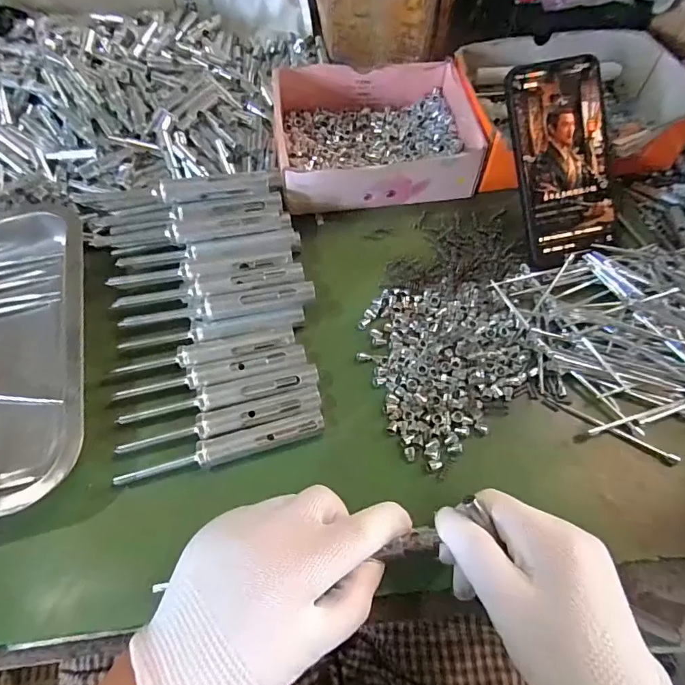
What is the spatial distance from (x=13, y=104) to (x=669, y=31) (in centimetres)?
65.5

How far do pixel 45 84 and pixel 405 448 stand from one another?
0.47 metres

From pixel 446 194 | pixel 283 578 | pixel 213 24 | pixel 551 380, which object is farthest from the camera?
pixel 213 24

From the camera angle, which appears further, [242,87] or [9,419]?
[242,87]

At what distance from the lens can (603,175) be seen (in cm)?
37.1

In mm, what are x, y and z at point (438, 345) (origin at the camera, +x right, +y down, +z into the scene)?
(75, 3, 350)

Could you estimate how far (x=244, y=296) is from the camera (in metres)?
0.35

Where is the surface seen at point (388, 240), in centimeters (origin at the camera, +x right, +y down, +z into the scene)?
(4.2, -9.2, 40.5)

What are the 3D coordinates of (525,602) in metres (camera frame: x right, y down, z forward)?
(0.088, 0.125, 0.218)

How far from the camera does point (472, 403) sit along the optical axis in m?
0.33

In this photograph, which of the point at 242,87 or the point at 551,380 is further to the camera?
the point at 242,87

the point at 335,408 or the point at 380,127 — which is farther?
the point at 380,127

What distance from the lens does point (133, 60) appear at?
1.494 ft

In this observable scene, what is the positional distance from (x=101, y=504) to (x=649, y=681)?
0.33m

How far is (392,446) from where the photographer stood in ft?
1.05

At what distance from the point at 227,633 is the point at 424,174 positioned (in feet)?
1.16

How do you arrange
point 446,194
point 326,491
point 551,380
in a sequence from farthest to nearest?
point 446,194 → point 551,380 → point 326,491

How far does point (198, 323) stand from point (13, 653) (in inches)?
9.19

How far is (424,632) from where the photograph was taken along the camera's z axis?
37.1 cm

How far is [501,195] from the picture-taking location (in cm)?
42.2

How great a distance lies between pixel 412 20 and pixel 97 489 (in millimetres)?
495

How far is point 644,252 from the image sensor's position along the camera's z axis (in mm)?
367

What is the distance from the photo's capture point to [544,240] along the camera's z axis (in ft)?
1.24
